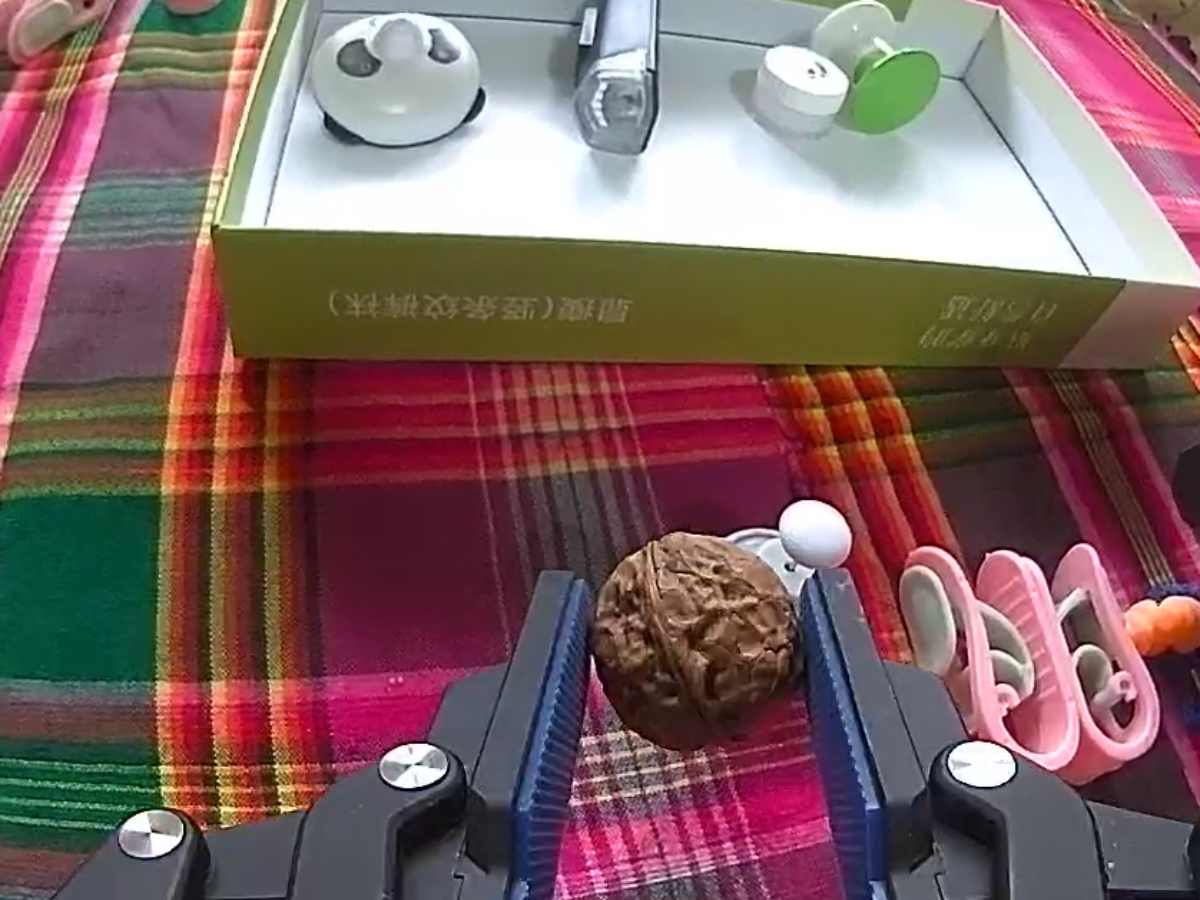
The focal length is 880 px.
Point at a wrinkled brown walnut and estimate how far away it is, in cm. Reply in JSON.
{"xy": [693, 639], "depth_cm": 10.8}
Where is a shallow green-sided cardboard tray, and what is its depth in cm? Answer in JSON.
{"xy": [693, 303], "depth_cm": 17.7}
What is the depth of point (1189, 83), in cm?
42.1
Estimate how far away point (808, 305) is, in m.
0.185
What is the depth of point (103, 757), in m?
0.111
